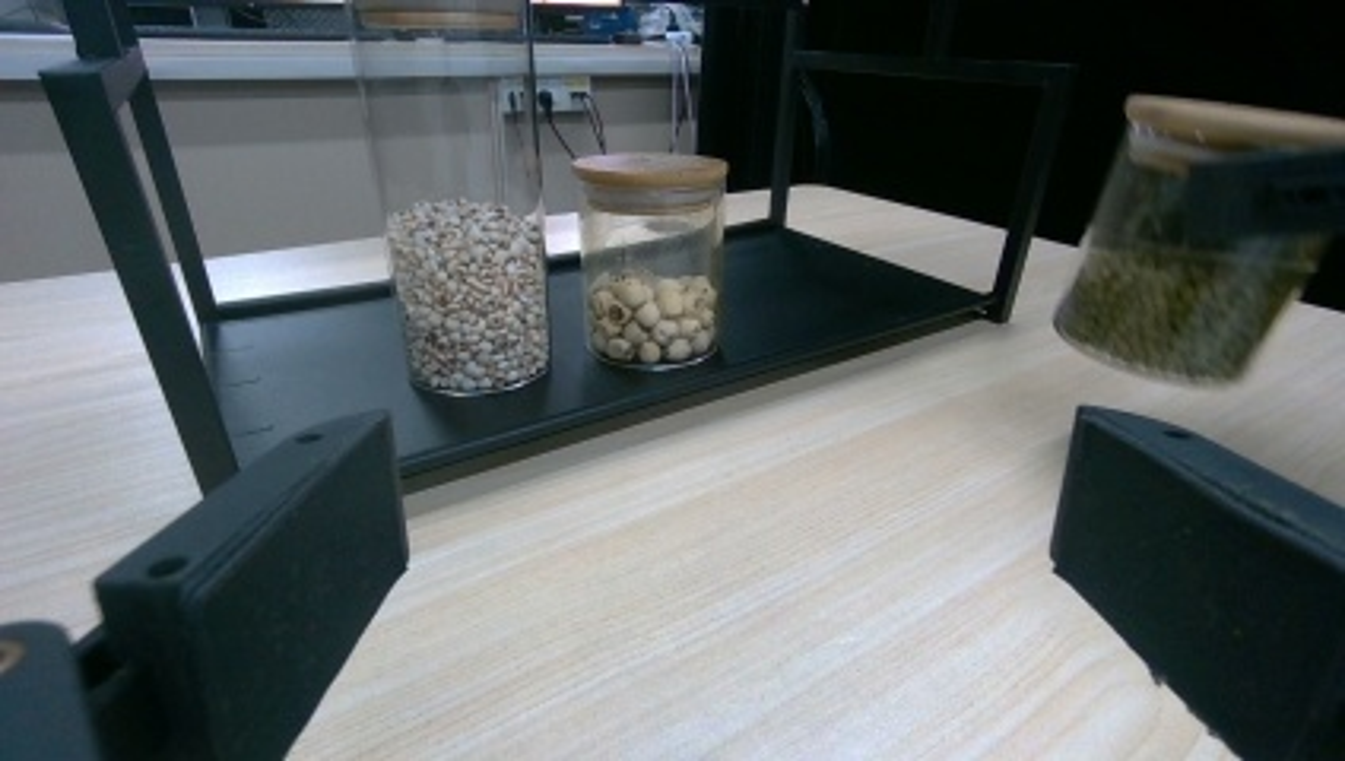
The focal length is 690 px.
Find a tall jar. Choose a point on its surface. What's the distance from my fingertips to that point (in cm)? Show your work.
Where the fingertips would meet: pixel (731, 426), depth ≈ 11.4 cm
Tall jar: pixel (442, 49), depth ≈ 24.6 cm
Ahead = object depth − fingertip depth = 24.6 − 11.4 = 13.2 cm
Right of the fingertips ≈ -9.2 cm
Down from the fingertips ≈ -12.7 cm
Total distance = √(ahead² + right² + down²) = √(13.2² + (-9.2)² + (-12.7)²) = 20.5 cm
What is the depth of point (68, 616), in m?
0.197
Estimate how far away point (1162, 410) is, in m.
0.338
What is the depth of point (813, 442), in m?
0.302
